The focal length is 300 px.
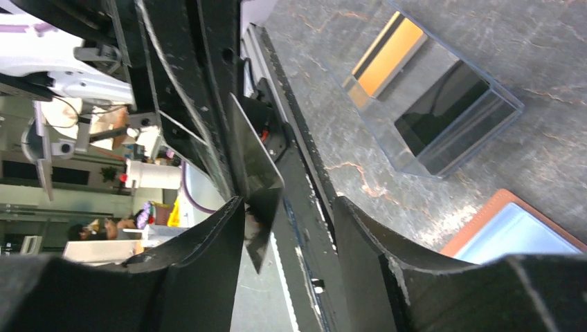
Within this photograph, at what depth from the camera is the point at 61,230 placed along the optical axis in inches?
179.09

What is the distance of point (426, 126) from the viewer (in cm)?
29.4

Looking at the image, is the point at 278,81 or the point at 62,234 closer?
the point at 278,81

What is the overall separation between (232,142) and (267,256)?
0.375m

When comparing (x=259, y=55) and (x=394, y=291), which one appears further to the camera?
(x=259, y=55)

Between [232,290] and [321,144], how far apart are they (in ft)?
1.117

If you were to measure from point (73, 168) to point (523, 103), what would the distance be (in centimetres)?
582.8

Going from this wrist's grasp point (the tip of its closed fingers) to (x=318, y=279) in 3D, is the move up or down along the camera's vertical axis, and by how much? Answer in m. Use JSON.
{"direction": "down", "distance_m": 0.130}

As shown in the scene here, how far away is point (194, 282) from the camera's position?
6.9 cm

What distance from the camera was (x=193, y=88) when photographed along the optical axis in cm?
15.7

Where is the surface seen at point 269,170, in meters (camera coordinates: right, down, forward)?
(-0.010, 0.001, 0.132)

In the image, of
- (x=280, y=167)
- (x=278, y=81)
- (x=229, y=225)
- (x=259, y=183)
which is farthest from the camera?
(x=278, y=81)

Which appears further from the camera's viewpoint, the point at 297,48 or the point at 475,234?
the point at 297,48

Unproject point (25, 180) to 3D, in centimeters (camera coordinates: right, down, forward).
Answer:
(-390.1, 19.0, 434.0)

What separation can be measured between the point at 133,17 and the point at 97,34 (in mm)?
103

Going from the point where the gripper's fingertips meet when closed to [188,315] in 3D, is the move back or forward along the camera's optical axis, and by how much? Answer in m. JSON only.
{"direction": "back", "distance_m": 0.083}

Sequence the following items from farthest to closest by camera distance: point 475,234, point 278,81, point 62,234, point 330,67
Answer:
point 62,234 > point 278,81 > point 330,67 > point 475,234

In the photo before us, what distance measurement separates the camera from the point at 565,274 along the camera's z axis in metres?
0.032

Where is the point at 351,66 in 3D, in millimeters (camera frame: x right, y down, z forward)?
(81, -138, 410)

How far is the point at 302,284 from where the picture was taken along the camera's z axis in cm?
41.0

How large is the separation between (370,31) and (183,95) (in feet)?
1.035

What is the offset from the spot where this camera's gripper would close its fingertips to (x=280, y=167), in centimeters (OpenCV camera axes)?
(-1.8, -1.7, 35.9)

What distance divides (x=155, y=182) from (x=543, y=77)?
0.975m

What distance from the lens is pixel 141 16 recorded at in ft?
0.506

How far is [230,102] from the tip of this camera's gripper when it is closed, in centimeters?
6.2

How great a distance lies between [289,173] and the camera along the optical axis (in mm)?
485

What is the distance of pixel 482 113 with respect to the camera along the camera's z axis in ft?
0.837
